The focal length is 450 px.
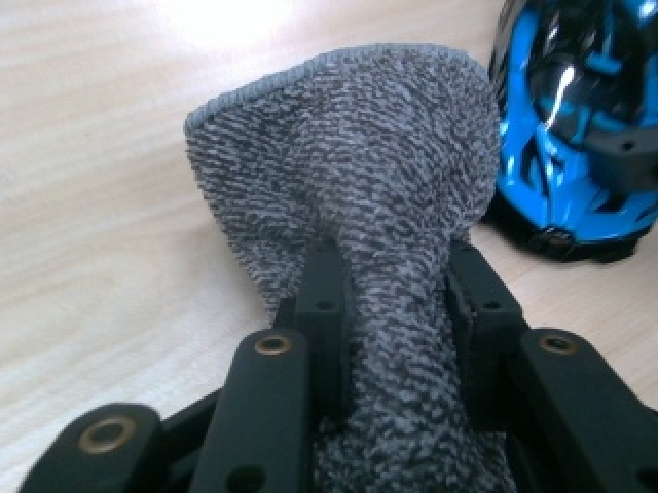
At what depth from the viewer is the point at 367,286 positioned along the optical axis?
0.08 m

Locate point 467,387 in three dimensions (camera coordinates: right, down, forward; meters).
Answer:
(0.022, 0.022, 0.070)

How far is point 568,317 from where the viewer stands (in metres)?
0.14

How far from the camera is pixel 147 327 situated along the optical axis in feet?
0.43

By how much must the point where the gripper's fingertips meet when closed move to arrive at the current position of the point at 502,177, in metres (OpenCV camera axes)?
(0.044, -0.031, 0.035)

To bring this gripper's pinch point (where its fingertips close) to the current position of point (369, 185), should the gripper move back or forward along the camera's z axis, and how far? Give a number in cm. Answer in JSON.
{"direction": "back", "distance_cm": 3.2}

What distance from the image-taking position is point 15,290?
13.2 cm

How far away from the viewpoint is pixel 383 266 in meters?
0.08

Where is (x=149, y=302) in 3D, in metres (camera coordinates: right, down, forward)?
(-0.053, 0.017, 0.135)

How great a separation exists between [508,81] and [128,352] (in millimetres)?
155

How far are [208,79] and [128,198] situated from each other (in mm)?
59

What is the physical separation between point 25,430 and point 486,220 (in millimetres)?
152

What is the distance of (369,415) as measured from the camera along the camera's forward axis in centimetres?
6.8

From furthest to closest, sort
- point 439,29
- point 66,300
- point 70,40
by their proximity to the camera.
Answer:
point 439,29 → point 70,40 → point 66,300

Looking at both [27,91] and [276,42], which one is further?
[276,42]

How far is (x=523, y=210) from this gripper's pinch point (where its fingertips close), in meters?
0.06

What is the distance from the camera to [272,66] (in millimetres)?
182

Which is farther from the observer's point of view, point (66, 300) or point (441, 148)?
point (66, 300)

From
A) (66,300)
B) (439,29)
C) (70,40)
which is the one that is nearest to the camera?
(66,300)

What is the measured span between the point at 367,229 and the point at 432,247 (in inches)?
0.52

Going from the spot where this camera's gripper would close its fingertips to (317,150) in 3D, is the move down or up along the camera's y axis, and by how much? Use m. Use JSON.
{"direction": "up", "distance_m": 0.026}

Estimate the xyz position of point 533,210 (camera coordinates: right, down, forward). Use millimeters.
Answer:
(67, -12, 144)

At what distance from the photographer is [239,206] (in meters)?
0.10

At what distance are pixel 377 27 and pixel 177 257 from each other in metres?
0.14

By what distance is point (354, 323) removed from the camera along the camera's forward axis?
0.239 ft

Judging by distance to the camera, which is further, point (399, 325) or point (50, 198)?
point (50, 198)

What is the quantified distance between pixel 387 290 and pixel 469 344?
1.6 centimetres
